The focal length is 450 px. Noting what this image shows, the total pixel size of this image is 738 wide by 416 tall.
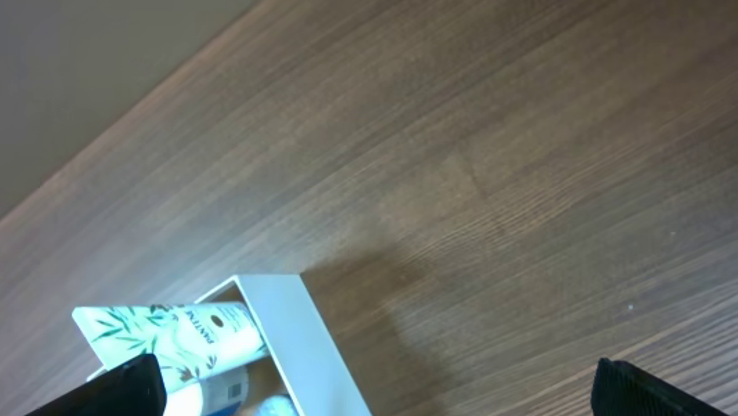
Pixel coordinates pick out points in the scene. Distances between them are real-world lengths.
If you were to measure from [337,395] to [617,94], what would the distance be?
35.7 cm

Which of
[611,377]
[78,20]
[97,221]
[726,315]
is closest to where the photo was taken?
[611,377]

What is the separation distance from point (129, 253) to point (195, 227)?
0.102 metres

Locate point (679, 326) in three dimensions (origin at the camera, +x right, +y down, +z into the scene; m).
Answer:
(0.245, 0.094, 0.338)

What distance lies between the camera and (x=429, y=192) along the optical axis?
1.403ft

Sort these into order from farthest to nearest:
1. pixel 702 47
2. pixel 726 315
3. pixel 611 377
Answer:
1. pixel 702 47
2. pixel 726 315
3. pixel 611 377

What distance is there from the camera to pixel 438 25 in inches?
17.67

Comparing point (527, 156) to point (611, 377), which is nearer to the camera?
point (611, 377)

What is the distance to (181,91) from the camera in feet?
1.829

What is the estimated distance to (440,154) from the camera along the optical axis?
429 mm

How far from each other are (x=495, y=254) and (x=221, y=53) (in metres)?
0.395

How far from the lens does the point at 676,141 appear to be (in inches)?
14.07

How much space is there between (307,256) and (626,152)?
31.3cm

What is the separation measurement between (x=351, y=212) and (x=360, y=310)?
97 millimetres

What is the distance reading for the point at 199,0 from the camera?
19.51 inches

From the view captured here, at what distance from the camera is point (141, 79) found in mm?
552

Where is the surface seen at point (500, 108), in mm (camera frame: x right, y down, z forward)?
(123, -93, 414)

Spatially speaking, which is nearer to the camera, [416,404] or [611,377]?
[611,377]

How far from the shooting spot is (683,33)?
367mm

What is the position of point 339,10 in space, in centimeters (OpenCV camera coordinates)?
(-3.2, -21.6, 49.3)

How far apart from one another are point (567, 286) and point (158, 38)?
0.500 metres

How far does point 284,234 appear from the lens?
47.8 centimetres

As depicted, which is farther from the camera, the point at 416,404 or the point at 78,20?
the point at 78,20
